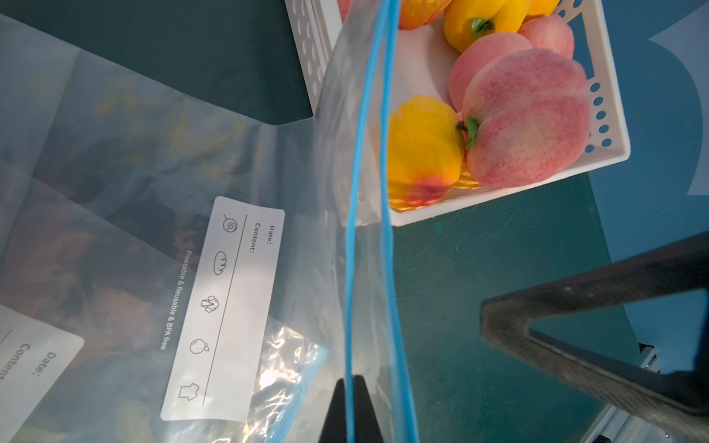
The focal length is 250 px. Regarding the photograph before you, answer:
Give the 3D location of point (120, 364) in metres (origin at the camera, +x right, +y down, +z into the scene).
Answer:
(-0.138, 0.071, 0.148)

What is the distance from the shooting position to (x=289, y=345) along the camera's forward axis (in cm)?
18.8

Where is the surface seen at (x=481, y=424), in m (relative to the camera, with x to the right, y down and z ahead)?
(0.139, 0.185, 0.262)

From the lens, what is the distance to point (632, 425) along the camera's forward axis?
0.367 m

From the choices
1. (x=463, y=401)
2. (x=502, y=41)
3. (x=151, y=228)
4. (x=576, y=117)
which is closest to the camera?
(x=576, y=117)

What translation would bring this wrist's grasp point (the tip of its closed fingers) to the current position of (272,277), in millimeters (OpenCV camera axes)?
(-58, -23, 90)

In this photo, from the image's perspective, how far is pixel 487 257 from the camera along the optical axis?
28.1 centimetres

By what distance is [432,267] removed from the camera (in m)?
0.248

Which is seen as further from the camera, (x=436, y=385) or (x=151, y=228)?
(x=436, y=385)

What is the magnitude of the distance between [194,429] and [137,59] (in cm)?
22.7

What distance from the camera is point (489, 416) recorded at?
268mm

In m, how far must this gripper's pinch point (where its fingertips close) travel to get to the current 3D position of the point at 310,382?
0.115

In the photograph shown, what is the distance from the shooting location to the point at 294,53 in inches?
7.96

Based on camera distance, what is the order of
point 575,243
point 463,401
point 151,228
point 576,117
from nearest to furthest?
point 576,117
point 151,228
point 463,401
point 575,243

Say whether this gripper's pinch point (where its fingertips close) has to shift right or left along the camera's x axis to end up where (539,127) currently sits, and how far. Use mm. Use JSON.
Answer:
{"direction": "right", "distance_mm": 104}

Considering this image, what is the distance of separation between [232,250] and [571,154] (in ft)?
0.716

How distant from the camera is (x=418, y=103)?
0.549ft

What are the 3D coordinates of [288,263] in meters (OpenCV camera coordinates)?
(-0.048, 0.019, 0.191)

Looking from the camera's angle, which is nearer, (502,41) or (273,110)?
(273,110)

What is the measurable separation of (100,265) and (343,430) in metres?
0.170

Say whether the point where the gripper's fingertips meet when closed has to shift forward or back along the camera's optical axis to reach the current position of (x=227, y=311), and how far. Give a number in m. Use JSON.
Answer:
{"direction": "forward", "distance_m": 0.077}

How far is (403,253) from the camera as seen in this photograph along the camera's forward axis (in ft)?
0.772

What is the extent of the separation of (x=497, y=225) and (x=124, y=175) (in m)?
0.343

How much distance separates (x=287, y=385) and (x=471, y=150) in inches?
7.92

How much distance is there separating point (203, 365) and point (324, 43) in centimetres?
19.8

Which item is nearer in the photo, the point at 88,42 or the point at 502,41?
the point at 88,42

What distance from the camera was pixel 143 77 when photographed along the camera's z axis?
0.528 ft
